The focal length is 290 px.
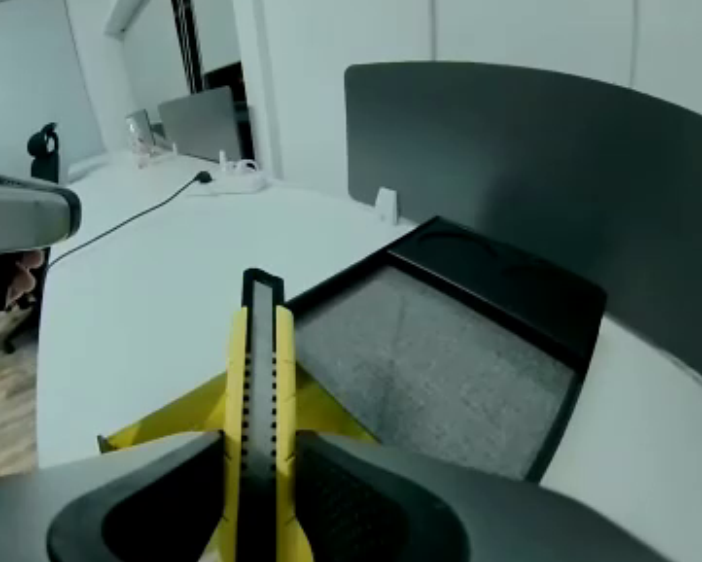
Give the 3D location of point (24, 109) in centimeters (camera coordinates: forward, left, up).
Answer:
(119.8, 244.0, 146.3)

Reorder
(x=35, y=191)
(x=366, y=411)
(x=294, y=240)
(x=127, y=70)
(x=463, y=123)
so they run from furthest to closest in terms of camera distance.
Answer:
(x=127, y=70) → (x=294, y=240) → (x=463, y=123) → (x=366, y=411) → (x=35, y=191)

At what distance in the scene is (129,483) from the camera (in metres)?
0.05

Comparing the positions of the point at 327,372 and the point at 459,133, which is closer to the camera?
the point at 327,372

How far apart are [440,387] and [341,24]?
0.67 meters

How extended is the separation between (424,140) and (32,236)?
45.3cm

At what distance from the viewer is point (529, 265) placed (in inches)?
11.44

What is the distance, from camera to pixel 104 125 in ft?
5.80

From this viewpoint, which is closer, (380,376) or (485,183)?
(380,376)

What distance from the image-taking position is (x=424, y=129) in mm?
405

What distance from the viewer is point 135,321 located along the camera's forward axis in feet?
0.98

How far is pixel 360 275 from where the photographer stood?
28.6cm

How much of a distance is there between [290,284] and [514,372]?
0.27 metres

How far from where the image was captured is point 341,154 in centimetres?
68.1

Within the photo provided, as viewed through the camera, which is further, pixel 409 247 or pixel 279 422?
pixel 409 247

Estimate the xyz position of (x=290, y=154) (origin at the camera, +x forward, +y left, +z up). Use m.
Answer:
(0.791, 0.157, 0.362)

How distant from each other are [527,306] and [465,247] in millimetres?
91

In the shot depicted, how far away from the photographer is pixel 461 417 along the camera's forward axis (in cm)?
18.1

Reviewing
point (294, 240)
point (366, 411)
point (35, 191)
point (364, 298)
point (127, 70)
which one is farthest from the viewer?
point (127, 70)

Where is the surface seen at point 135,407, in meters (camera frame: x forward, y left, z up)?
(0.209, 0.194, -0.121)

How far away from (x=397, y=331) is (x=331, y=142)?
1.924 ft

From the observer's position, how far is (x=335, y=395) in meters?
0.19

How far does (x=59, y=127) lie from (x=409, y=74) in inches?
111.74
